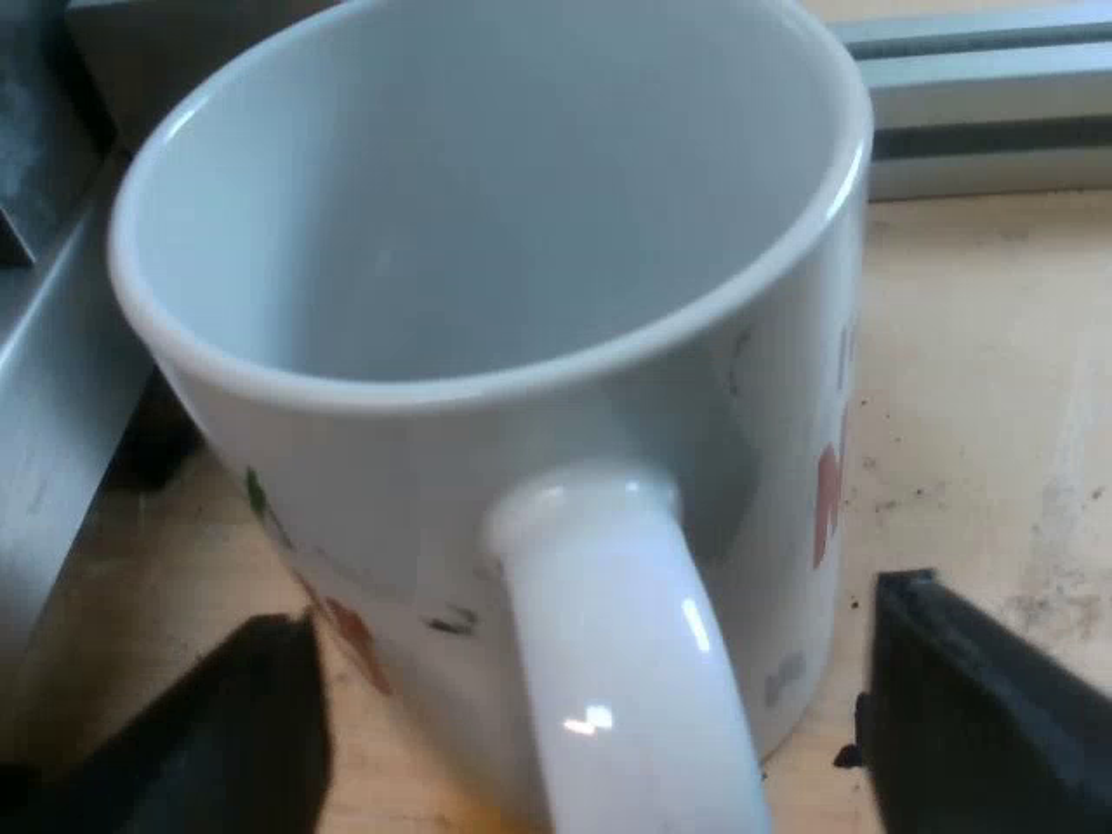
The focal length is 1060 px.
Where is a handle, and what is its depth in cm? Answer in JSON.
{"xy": [608, 661], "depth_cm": 8.7}
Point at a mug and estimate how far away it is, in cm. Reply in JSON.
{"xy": [487, 261], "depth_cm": 17.1}
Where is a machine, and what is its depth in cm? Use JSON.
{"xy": [52, 400], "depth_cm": 18.3}
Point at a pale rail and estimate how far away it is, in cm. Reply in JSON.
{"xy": [992, 105], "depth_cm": 23.4}
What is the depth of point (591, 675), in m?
0.086
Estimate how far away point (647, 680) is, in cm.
8.5
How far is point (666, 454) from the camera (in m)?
0.102
